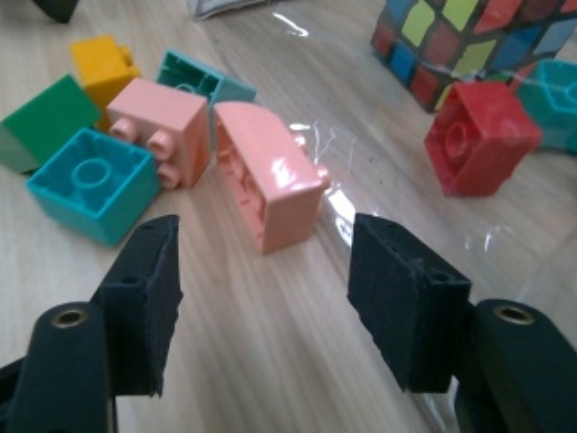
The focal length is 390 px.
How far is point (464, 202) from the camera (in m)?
0.15
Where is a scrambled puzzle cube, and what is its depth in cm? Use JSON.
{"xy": [446, 40], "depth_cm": 15.9}
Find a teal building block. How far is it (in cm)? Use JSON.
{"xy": [92, 186], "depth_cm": 13.3}
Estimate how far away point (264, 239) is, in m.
0.13
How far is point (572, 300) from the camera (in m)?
0.13
